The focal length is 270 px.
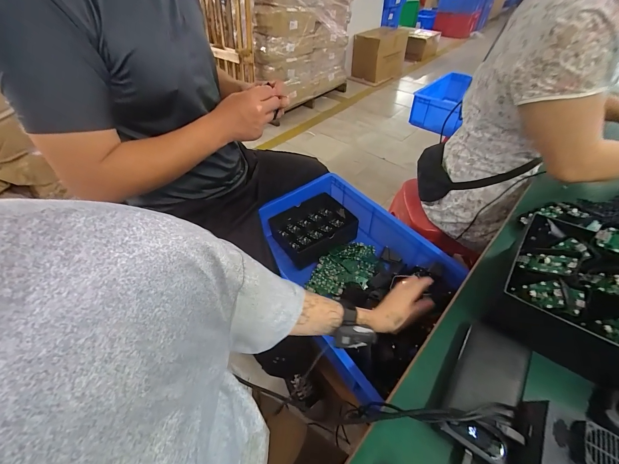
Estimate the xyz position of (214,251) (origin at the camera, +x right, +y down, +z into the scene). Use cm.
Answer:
(-7.7, 1.6, 21.6)

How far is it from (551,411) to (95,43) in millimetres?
711

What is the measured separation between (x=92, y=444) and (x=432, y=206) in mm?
890

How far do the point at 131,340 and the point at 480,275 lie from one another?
0.510 metres

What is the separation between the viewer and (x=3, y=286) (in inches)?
4.87

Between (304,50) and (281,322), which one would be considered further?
(304,50)

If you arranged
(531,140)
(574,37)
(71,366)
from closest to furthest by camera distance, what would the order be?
(71,366) < (574,37) < (531,140)

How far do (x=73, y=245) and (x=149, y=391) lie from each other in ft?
0.322

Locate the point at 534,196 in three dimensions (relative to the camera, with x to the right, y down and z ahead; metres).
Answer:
(0.533, -0.085, 0.632)

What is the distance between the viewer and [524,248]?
0.401 meters

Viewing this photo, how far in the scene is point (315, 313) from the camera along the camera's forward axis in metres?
0.435

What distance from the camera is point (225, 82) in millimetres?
705

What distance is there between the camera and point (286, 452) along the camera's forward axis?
1.324 feet

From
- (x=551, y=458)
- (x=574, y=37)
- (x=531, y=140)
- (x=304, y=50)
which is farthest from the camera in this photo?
(x=304, y=50)

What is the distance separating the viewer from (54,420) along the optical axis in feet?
0.417

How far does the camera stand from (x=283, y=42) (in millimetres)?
2019

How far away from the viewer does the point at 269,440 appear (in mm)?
400

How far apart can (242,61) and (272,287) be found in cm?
226.9

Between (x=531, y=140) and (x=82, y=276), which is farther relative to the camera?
(x=531, y=140)

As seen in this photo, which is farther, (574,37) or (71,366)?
(574,37)

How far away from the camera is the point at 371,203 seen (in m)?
0.860

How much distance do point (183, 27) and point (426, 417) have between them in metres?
0.725

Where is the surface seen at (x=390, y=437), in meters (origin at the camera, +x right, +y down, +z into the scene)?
(0.095, 0.240, 0.312)
